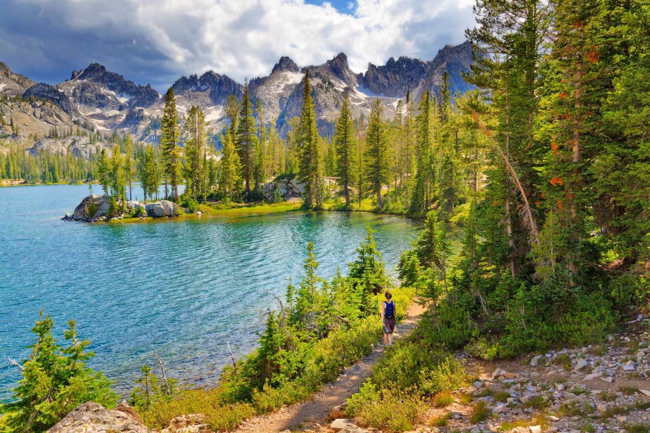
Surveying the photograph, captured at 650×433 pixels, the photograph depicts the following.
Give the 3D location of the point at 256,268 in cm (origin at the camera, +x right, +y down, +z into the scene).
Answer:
(-618, 471, 2991)

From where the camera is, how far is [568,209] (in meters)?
13.5

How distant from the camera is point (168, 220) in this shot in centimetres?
5653

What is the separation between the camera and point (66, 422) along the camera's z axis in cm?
727

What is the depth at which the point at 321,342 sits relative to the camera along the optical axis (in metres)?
14.7

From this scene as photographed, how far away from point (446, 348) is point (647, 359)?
5737mm

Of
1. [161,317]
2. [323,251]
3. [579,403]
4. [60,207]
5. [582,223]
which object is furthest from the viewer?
[60,207]

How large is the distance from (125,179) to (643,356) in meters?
79.3

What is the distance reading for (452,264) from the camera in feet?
69.1

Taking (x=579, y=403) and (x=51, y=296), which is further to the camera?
(x=51, y=296)

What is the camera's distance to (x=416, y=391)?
9.83 m

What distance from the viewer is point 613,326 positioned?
34.4ft

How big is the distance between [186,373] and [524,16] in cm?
2383

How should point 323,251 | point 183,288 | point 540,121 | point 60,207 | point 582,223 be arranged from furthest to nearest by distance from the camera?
point 60,207 > point 323,251 > point 183,288 > point 540,121 > point 582,223

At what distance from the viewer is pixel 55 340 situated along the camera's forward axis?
341 inches

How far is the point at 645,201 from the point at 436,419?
9739 millimetres

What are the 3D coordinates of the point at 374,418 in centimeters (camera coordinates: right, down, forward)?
(132, 531, 870)

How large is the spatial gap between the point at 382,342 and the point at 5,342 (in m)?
19.1

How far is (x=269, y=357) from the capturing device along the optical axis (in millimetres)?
11734

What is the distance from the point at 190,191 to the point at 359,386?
74.0 m

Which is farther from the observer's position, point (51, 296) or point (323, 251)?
point (323, 251)

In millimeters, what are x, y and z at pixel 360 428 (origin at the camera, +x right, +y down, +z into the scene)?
(920, 5443, 8477)

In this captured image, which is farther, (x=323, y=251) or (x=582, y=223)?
(x=323, y=251)
